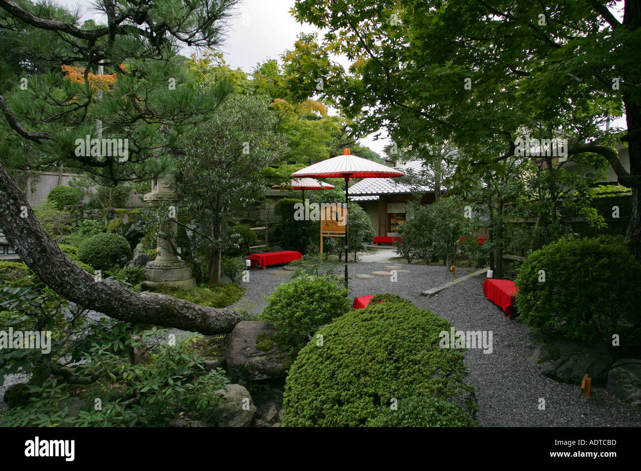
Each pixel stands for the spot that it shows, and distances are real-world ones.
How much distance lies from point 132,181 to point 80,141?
1002mm

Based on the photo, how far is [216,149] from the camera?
7.26 metres

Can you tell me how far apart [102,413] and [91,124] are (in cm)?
276

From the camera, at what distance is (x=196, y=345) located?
496 cm

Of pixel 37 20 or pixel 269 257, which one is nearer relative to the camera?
pixel 37 20

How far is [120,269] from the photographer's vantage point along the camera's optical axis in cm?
808

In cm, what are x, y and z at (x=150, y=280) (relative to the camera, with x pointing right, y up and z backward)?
(-369, -97, -723)

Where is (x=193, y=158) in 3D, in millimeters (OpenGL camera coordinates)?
(-2667, 1610, -7020)

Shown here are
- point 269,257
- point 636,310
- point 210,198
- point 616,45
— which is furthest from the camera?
point 269,257

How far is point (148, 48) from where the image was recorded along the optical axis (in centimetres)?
368

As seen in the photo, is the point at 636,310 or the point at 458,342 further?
the point at 636,310

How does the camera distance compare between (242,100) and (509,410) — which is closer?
(509,410)

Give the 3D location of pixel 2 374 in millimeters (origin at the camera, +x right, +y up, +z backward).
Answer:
(-2535, -1107, -2666)

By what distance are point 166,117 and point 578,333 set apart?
5001 millimetres

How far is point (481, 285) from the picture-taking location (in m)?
7.76

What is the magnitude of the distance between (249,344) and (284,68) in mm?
4065

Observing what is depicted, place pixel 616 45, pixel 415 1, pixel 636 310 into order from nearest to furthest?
1. pixel 616 45
2. pixel 636 310
3. pixel 415 1

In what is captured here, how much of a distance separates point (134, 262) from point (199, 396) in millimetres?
6514

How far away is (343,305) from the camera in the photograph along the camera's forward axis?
4.32 meters

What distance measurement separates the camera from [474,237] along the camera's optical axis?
8852mm

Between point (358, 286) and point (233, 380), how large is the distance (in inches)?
181

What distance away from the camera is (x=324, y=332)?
3441mm

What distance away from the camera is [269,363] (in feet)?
13.0
